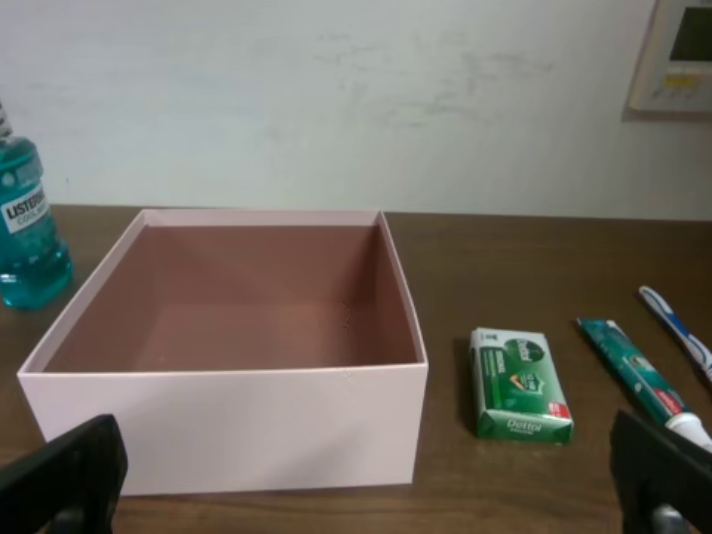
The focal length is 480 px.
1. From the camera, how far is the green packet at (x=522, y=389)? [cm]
31.2
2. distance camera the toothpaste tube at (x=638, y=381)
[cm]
33.8
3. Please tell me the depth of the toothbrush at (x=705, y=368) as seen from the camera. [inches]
14.3
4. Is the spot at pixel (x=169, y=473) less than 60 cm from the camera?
Yep
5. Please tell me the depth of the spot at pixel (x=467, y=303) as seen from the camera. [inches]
17.7
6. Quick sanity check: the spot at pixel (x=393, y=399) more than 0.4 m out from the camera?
Nope
